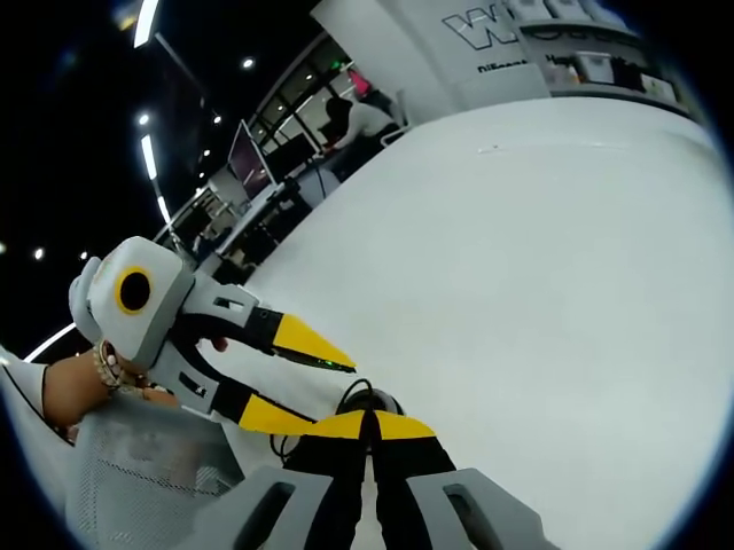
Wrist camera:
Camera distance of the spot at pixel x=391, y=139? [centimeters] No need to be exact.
174
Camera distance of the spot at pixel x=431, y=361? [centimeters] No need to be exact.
16
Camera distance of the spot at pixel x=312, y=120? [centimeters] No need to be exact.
314
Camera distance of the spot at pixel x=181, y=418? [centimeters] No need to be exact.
21
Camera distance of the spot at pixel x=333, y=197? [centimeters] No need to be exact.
63
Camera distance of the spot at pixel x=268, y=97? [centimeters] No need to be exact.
287
